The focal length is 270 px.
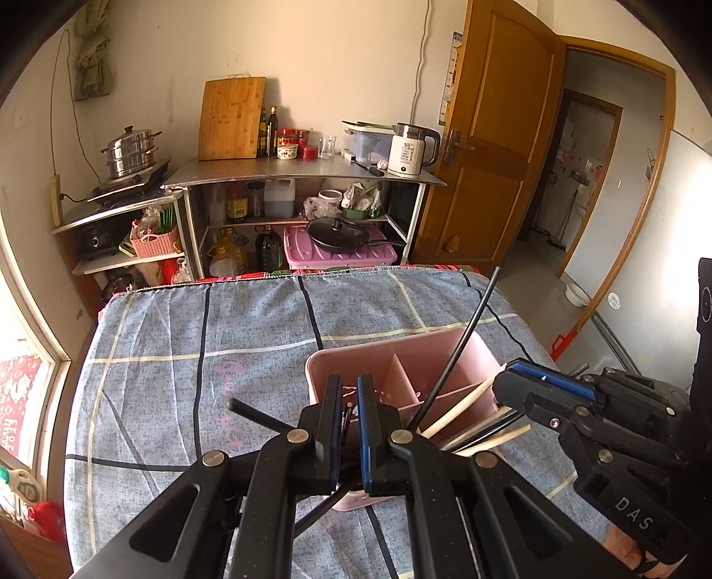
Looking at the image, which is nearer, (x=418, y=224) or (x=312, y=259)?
(x=312, y=259)

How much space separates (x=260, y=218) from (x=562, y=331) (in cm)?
219.6

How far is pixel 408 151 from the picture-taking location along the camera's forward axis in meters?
0.98

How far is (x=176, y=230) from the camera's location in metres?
0.93

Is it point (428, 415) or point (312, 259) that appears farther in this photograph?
point (312, 259)

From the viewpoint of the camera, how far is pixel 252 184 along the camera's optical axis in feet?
3.94

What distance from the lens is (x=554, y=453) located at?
0.858 feet

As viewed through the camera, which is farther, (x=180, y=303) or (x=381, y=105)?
(x=381, y=105)

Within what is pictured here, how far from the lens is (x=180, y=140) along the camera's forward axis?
3.232 feet

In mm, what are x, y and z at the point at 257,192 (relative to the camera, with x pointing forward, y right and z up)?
(1236, -482, 604)

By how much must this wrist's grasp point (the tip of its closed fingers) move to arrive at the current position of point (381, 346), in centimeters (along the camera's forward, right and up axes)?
(7.2, 2.1, 0.9)

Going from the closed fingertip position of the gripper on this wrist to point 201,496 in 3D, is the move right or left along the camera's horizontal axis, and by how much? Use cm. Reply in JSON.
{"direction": "left", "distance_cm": 3.8}

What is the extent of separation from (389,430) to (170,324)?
39.1 centimetres

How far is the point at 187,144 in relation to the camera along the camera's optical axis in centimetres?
101.5

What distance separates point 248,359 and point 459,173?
1339mm

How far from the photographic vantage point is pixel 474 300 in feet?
1.61

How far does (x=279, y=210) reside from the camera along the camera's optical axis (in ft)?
4.30

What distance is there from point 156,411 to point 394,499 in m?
0.29

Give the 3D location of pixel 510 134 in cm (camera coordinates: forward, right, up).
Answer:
(106.7, 85.3, 96.3)

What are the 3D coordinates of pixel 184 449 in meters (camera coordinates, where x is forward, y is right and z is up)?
(0.226, -0.182, -0.148)

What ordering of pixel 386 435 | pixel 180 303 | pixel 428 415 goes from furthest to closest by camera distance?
pixel 180 303, pixel 428 415, pixel 386 435

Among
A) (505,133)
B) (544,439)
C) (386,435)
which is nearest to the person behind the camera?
(386,435)

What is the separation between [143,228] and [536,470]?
1393 mm

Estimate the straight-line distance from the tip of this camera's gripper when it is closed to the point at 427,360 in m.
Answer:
0.12

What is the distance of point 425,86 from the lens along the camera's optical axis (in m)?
1.12

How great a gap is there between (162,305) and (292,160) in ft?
3.34

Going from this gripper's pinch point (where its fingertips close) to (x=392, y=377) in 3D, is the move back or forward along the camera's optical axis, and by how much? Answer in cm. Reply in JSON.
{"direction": "forward", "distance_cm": 8.7}
